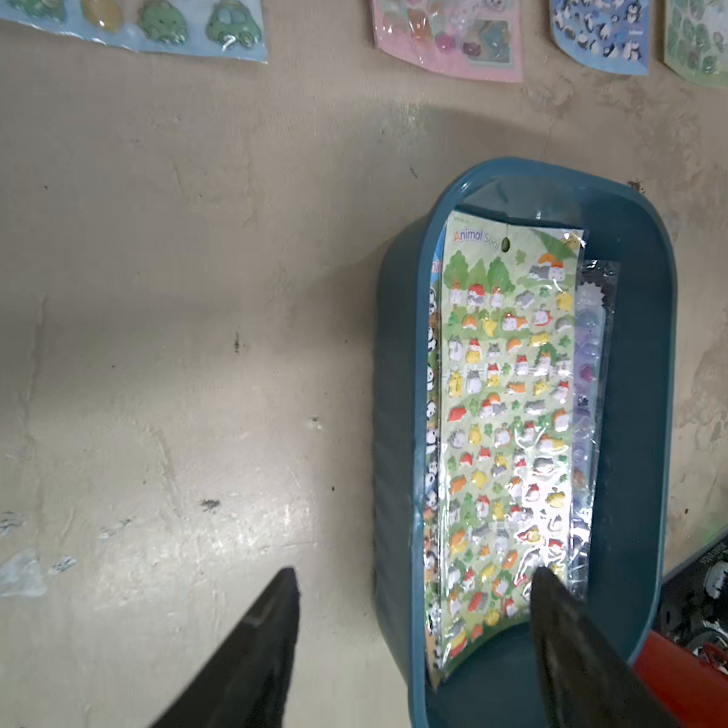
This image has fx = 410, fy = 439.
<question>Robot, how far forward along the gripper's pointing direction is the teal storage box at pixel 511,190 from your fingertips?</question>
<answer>About 0.132 m</answer>
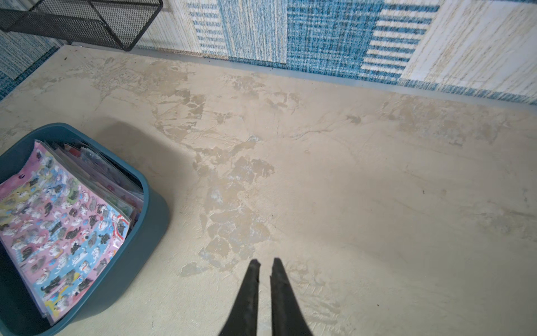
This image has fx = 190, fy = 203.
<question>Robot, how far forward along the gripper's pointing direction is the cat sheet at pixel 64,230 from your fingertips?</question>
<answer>About 0.100 m</answer>
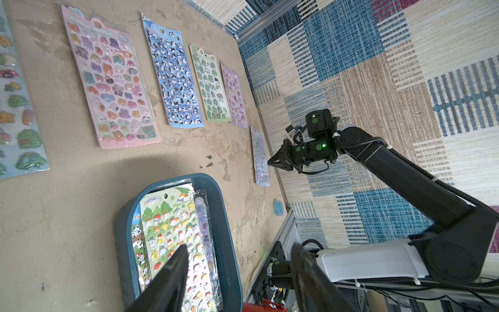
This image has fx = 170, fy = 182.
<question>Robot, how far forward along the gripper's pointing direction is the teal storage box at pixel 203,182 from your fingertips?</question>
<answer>About 0.192 m</answer>
